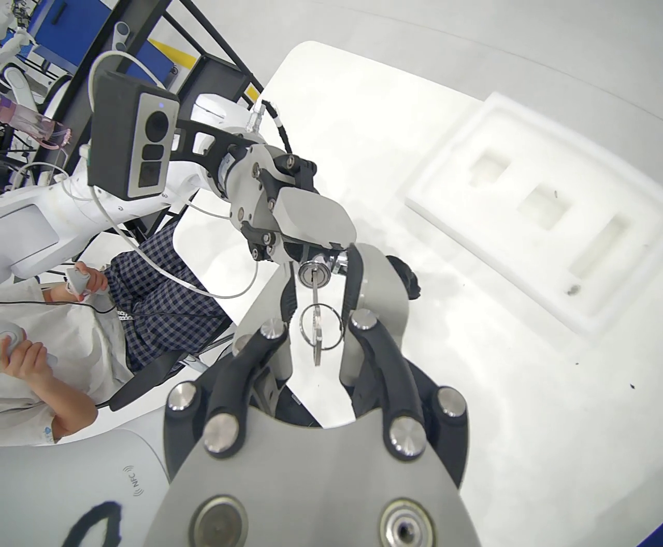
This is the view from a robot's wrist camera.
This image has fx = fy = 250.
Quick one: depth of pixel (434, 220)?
0.380 m

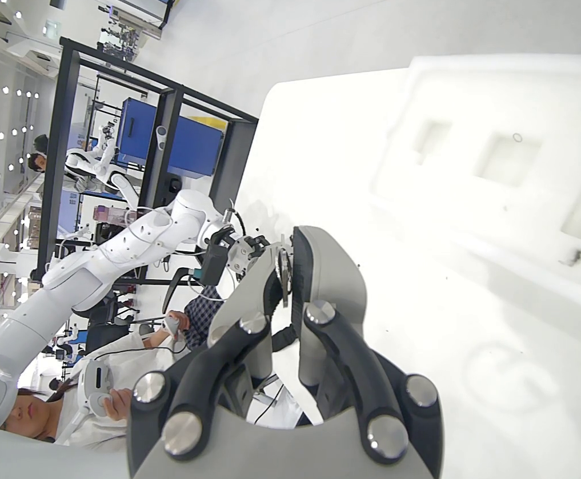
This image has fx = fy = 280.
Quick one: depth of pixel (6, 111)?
4.437 m

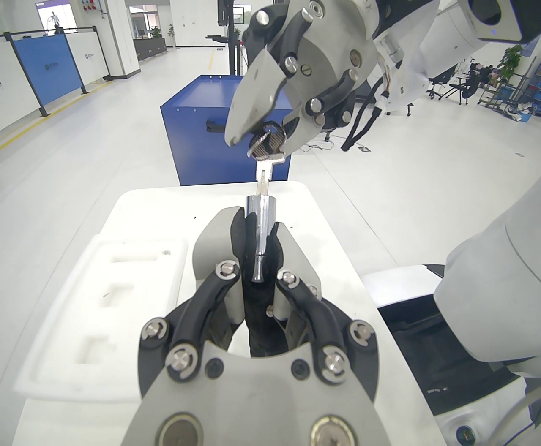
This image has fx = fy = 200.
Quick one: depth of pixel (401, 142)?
2.625 m

